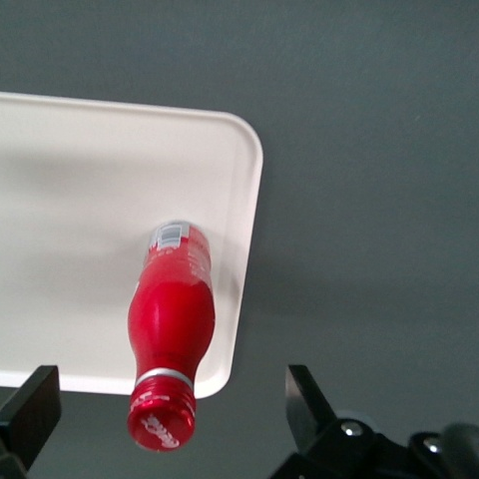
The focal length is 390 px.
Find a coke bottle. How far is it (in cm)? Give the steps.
Position in the image: (171, 320)
Opposite edges: (129, 335), (211, 336)
Apparent span = sqrt((211 - 129)^2 + (336 - 335)^2) = 82 px
Real span ≈ 4.3 cm
Distance from the camera = focal length * real span / apparent span = 390 * 4.3 / 82 = 20.5 cm
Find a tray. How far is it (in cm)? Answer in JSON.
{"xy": [9, 249], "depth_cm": 32.9}
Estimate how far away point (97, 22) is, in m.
0.271
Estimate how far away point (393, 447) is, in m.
0.095
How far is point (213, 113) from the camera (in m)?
0.291
